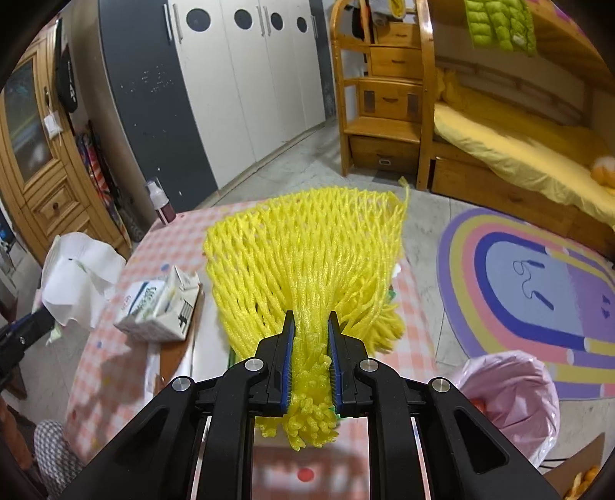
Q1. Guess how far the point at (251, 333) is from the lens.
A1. 12.1 cm.

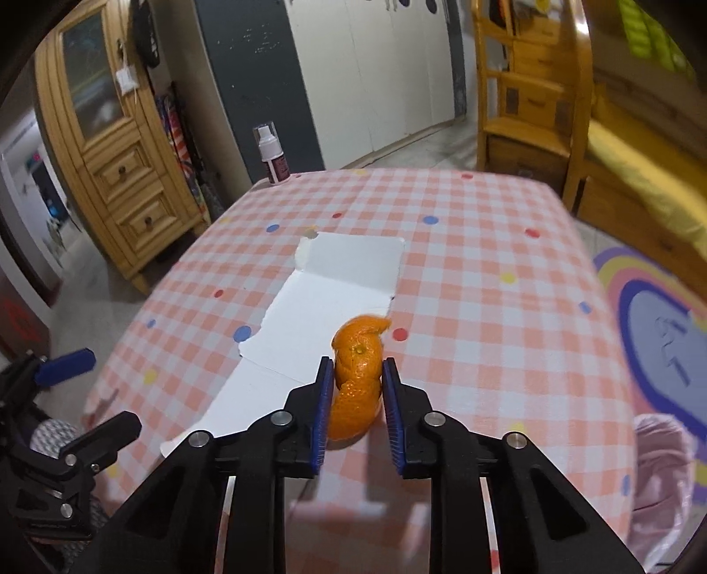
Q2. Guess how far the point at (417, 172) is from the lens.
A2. 31.4 cm.

